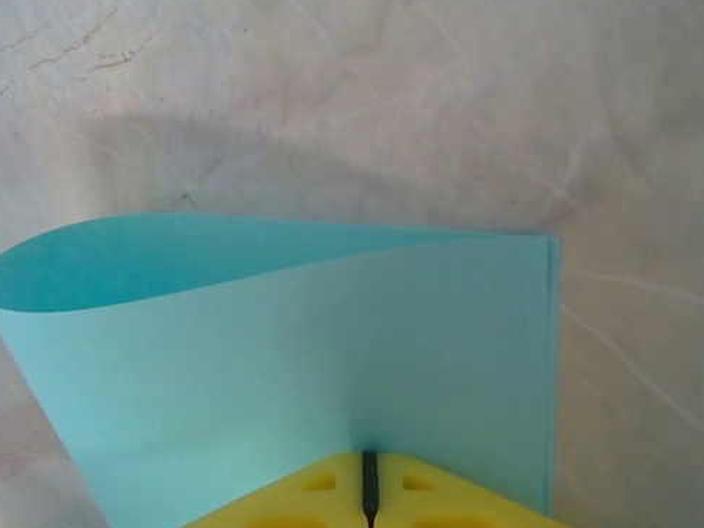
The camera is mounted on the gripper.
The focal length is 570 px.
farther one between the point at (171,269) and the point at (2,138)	point at (2,138)
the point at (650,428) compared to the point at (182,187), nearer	point at (650,428)
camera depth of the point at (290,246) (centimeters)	8.3
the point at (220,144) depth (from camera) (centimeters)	8.7
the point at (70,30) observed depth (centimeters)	9.6
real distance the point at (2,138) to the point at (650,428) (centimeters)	12.9
